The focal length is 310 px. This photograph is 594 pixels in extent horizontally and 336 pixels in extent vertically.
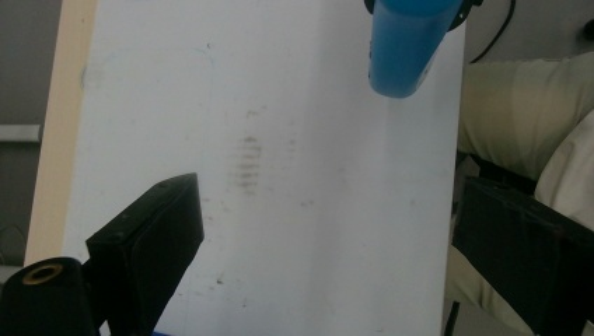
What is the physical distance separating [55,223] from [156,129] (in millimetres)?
212

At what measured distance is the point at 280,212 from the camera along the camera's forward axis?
0.367 meters

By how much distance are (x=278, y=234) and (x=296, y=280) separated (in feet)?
0.189

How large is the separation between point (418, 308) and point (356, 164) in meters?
0.171

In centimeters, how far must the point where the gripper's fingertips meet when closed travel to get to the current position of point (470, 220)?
4.9

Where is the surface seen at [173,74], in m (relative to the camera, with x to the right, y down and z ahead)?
(-0.169, -0.128, 0.413)

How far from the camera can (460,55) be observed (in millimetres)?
339

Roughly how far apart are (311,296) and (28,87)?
176.3 cm

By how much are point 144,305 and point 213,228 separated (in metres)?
0.326

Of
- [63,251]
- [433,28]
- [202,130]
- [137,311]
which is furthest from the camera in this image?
[63,251]

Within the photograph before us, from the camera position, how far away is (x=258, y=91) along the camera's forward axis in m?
0.385

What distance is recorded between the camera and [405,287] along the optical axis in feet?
1.091

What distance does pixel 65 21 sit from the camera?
1.511 feet

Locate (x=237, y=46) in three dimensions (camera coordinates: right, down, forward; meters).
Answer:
(-0.078, -0.159, 0.395)

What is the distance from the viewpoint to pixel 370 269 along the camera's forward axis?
341 millimetres

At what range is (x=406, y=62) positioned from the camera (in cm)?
18.2

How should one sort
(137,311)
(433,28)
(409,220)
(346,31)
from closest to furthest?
(137,311) → (433,28) → (409,220) → (346,31)

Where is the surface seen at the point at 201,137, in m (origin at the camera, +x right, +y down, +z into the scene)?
(-0.125, -0.040, 0.397)

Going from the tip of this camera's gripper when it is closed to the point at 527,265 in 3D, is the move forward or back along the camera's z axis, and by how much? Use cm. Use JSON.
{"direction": "back", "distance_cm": 4.4}

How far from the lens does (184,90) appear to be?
408mm

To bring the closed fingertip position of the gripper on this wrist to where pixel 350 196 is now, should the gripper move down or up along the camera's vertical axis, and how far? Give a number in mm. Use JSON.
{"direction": "down", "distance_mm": 25}

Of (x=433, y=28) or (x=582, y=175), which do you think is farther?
(x=582, y=175)

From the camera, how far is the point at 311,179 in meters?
0.362

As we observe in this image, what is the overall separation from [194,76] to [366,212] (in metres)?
0.283

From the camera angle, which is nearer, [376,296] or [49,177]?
[376,296]

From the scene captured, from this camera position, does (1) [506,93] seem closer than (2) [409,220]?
No

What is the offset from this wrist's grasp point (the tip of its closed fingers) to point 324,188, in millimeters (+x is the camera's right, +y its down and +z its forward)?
(22, 16, 245)
